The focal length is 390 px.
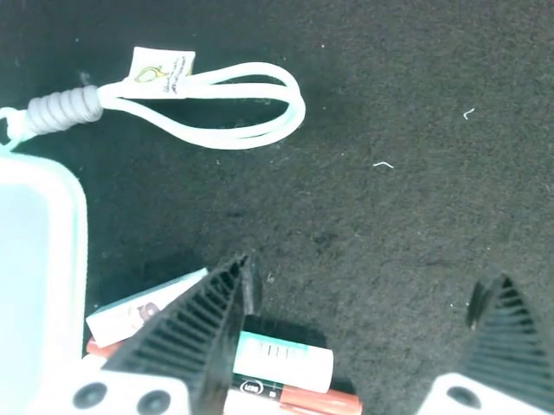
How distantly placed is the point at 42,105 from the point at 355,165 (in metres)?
0.151

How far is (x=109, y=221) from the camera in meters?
0.201

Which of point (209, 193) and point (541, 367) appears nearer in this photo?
point (541, 367)

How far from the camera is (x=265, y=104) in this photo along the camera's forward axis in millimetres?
194

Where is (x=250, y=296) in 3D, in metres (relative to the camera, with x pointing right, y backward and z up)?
(-0.012, -0.125, -0.029)

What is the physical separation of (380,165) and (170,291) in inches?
4.78

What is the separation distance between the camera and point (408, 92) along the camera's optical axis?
19.2 cm

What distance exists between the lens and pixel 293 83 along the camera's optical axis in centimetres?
18.4

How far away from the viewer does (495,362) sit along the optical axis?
0.083m

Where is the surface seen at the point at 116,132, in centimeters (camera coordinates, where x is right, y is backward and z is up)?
(-8.6, -19.6, 3.8)

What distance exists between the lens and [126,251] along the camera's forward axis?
7.95 inches

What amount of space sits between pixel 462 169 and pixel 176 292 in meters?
0.154

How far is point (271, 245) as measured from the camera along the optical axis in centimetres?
20.0

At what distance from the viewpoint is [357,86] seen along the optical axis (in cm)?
19.2

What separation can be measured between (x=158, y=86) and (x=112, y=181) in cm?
5.5

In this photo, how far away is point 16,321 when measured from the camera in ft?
0.671

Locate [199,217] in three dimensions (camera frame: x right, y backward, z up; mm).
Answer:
(-45, -200, -5)

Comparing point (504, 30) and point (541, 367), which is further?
point (504, 30)

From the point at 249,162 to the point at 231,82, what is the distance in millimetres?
40

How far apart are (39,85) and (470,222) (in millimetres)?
226
